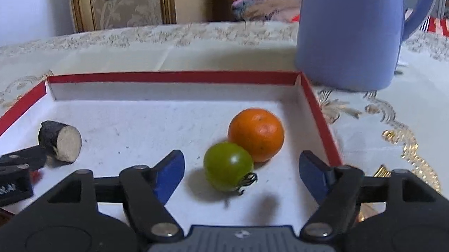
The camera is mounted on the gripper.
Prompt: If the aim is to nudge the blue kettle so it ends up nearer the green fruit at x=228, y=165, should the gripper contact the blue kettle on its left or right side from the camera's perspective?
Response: right

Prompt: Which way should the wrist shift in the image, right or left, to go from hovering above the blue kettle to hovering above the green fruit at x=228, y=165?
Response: left

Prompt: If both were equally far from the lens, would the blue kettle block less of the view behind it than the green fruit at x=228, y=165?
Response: no

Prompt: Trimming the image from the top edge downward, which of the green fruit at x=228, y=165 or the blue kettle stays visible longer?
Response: the green fruit

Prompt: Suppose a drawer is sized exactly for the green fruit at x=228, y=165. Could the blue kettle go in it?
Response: no

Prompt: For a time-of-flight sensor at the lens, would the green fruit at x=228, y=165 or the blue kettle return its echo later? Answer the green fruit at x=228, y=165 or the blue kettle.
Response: the blue kettle

